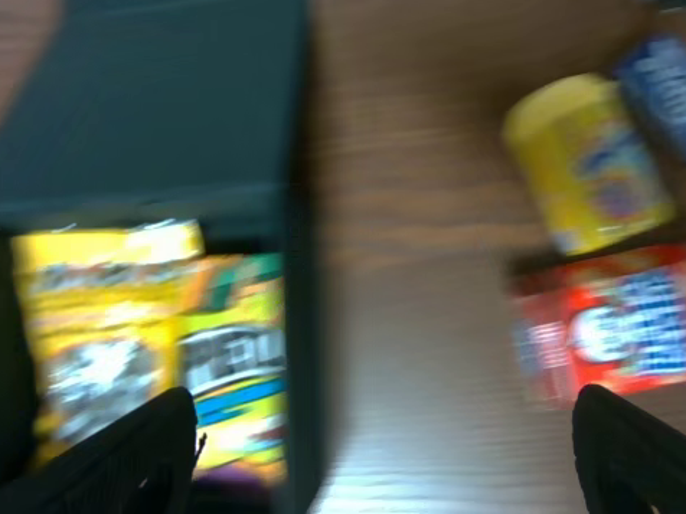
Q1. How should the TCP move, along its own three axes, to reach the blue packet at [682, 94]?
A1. right by 180 mm; up by 43 mm; forward by 219 mm

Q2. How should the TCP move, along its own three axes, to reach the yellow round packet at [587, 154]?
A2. right by 111 mm; up by 16 mm; forward by 178 mm

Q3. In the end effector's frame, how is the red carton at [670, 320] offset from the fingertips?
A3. right by 155 mm; down by 64 mm; forward by 139 mm

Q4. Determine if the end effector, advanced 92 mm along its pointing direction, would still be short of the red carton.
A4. yep

